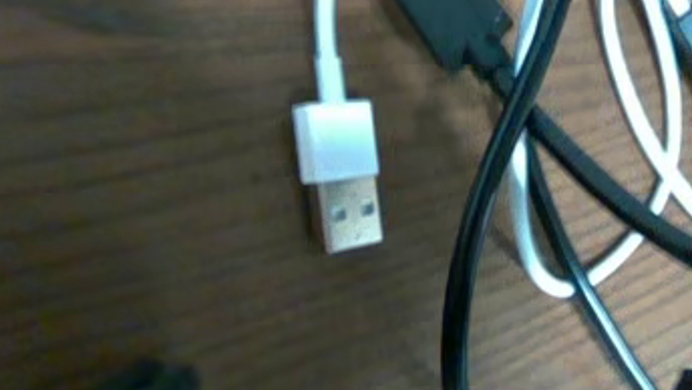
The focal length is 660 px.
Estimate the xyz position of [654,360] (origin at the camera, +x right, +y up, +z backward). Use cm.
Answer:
(7.4, -4.0, -14.9)

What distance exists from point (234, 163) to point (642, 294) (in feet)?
0.331

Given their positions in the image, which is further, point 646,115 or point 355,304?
point 646,115

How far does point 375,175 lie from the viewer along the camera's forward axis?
0.409ft

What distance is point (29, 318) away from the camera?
3.99 inches

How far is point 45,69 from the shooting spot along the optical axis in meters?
0.106

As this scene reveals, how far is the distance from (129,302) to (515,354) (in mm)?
75

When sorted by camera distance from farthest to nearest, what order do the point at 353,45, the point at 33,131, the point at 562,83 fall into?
the point at 562,83 → the point at 353,45 → the point at 33,131

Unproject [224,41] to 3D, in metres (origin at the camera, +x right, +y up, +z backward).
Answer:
(-0.021, 0.027, -0.117)

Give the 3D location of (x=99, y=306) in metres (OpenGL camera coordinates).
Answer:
(-0.036, -0.017, -0.105)

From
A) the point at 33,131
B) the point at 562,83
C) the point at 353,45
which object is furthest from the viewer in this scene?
the point at 562,83

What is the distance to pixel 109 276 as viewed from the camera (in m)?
0.106

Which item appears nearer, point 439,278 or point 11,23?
point 11,23

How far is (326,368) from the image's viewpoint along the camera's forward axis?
118mm

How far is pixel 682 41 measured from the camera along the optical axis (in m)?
0.160

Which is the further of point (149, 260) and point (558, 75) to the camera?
point (558, 75)

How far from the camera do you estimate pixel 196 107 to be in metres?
0.114

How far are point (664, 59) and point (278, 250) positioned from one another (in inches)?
4.47

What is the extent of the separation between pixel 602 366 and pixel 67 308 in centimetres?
10.8

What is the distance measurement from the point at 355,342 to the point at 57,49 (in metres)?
0.069

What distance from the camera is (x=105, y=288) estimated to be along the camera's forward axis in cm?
10.6

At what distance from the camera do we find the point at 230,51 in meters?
0.118

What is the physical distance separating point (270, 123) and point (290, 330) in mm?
36
